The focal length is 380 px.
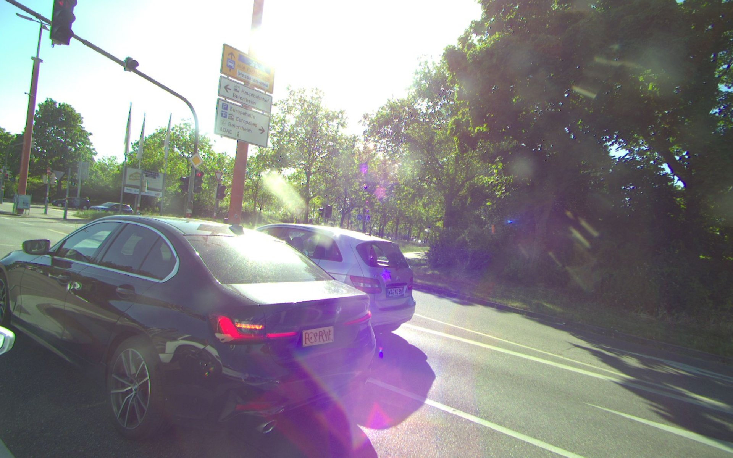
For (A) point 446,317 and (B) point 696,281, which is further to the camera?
(B) point 696,281

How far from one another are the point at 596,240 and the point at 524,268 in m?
2.85

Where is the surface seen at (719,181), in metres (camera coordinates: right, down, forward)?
(8.56, -1.34, 9.18)

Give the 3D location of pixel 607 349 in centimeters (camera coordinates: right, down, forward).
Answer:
(479, 213, 752)

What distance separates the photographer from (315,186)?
37037 millimetres

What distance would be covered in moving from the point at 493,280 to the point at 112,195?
66.3 meters

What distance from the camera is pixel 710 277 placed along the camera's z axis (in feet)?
38.7

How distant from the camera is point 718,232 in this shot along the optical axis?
1439 centimetres

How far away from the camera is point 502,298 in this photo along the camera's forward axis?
12.0m

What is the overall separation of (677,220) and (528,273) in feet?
17.9

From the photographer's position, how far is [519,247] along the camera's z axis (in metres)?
15.9

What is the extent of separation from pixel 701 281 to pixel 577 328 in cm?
571

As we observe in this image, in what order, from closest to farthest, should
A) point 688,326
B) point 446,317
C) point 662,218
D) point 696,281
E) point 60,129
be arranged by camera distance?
point 446,317
point 688,326
point 696,281
point 662,218
point 60,129

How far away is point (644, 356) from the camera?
7403 mm

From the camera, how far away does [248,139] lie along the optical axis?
1324cm

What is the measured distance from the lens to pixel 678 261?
11553mm

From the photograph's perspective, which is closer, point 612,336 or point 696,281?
point 612,336

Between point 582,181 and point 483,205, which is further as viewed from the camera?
point 483,205

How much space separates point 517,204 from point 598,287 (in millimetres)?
3499

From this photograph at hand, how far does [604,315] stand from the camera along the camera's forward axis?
35.6 ft

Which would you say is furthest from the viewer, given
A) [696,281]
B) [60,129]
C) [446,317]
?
[60,129]

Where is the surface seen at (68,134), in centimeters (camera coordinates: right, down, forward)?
(-4321, -1451, 5437)

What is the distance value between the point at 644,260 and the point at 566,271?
2212 mm
